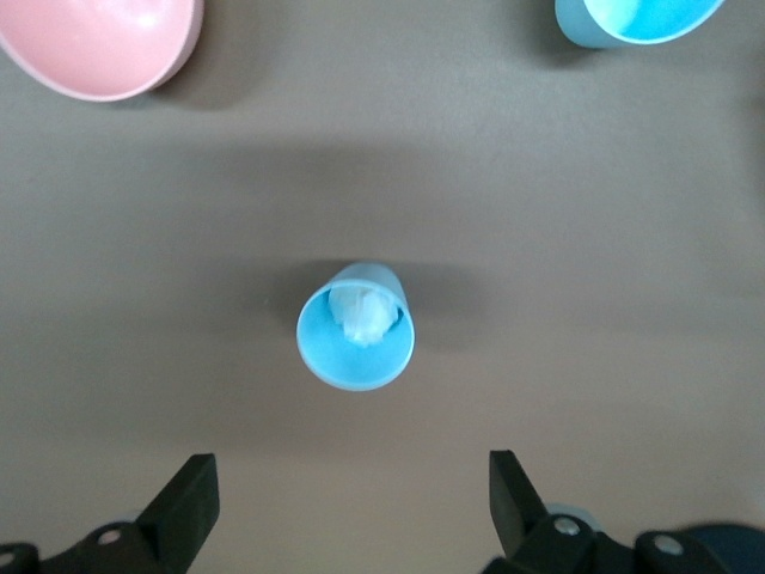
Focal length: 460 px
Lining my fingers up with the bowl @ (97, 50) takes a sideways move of 18.3 cm left.
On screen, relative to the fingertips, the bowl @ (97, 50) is higher.
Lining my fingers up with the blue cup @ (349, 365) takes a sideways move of 1.3 cm left.
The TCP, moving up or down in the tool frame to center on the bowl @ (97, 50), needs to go 20.3 cm up.
